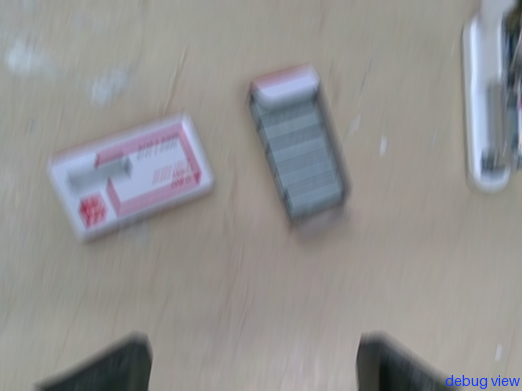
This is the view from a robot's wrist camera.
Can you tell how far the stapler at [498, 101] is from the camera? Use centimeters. 28.7 centimeters from the camera.
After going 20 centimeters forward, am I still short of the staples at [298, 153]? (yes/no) no
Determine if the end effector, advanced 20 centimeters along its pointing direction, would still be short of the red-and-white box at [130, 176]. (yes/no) no
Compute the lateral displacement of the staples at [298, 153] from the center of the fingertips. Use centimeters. Looks like 1.6 centimeters right.
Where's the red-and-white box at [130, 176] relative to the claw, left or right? Left, as far as I can tell.
